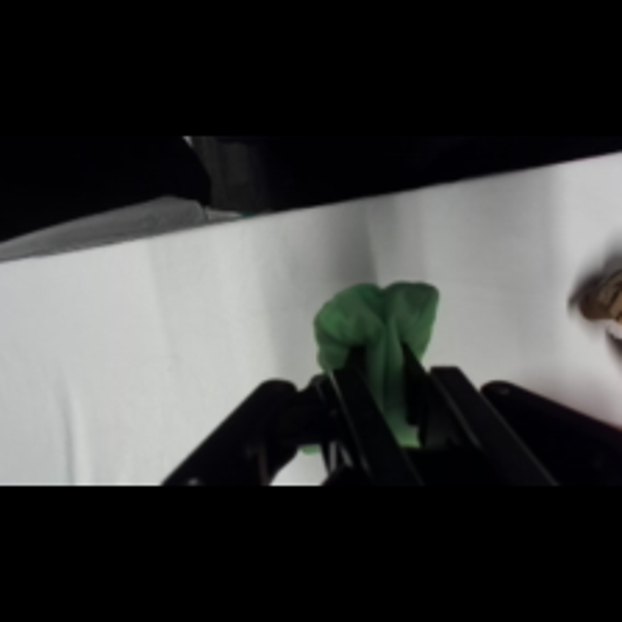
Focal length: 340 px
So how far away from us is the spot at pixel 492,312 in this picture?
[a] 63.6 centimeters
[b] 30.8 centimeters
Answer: [b]
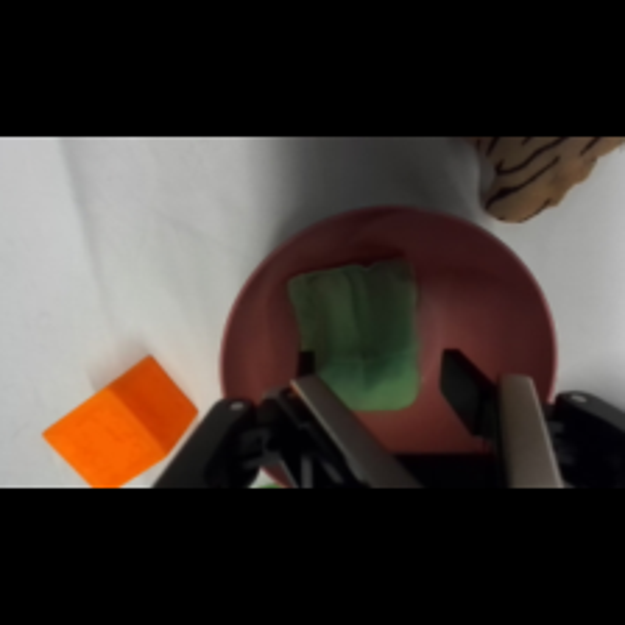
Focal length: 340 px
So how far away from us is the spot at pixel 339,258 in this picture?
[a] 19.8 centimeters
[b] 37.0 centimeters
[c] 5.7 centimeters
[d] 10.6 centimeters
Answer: [a]
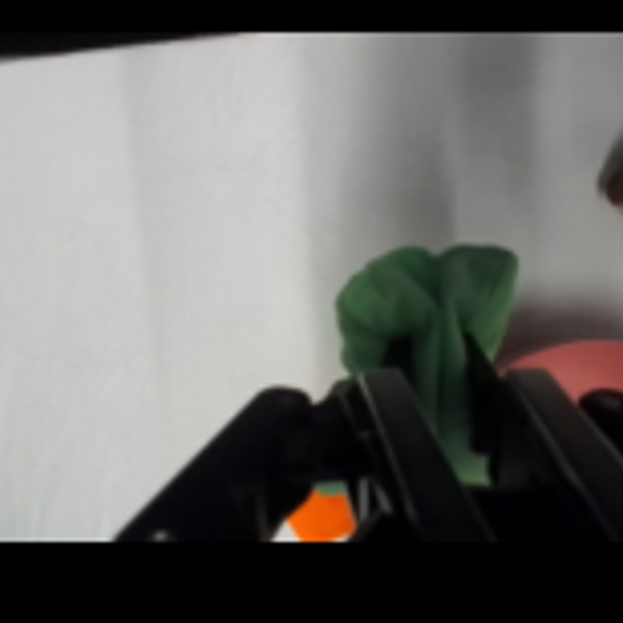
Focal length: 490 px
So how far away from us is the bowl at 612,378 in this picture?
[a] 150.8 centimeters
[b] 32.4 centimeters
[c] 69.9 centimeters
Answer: [b]
